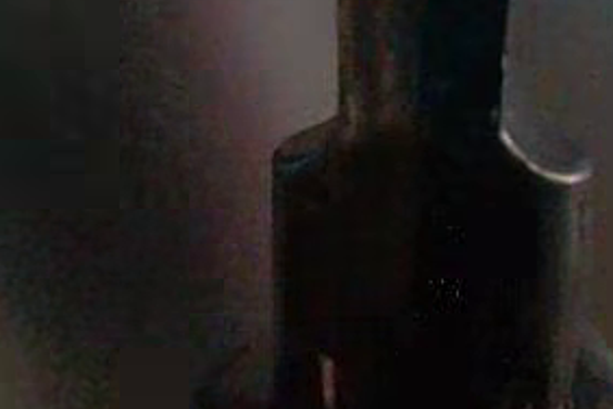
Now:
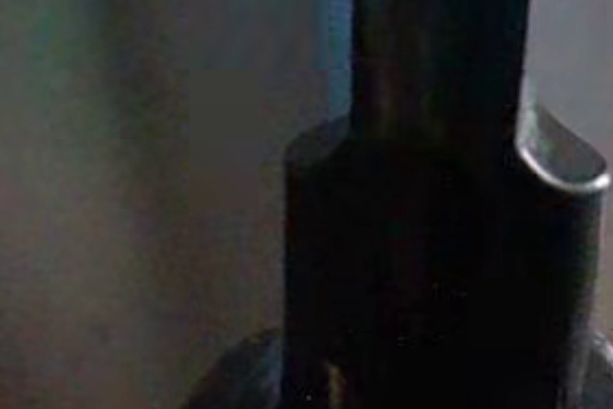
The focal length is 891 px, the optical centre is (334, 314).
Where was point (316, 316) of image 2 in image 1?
on the gripper
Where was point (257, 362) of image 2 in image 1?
on the gripper
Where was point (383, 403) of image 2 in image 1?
on the gripper
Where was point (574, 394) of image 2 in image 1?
on the gripper
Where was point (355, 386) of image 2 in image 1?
on the gripper
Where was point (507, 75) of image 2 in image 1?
on the gripper
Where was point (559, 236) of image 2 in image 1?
on the gripper
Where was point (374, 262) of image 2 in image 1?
on the gripper
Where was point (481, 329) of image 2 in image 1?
on the gripper
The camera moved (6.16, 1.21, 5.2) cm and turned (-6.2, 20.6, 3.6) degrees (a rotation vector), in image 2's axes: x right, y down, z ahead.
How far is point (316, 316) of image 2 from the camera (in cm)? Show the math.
In image 1: it moves with the camera, so can't triangulate
Depth: about 6.5 cm
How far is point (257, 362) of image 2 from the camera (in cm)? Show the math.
In image 1: it moves with the camera, so can't triangulate
Depth: about 7.8 cm
